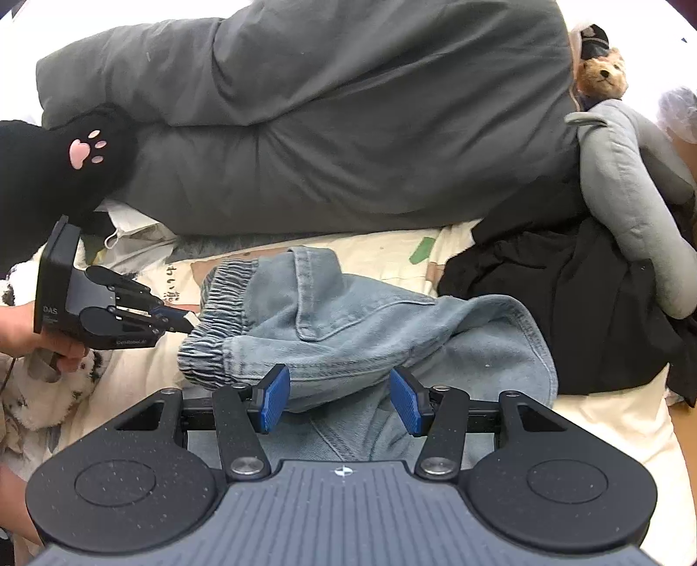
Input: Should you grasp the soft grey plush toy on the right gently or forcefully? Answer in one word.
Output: Gently
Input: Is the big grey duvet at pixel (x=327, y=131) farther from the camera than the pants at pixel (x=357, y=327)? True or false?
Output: true
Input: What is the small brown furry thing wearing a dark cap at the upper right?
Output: It is a teddy bear.
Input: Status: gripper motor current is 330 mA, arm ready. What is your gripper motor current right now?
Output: My gripper motor current is 330 mA.
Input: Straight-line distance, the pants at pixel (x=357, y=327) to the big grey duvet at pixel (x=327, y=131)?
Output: 267 mm
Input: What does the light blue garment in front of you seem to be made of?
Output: It seems to be made of denim.
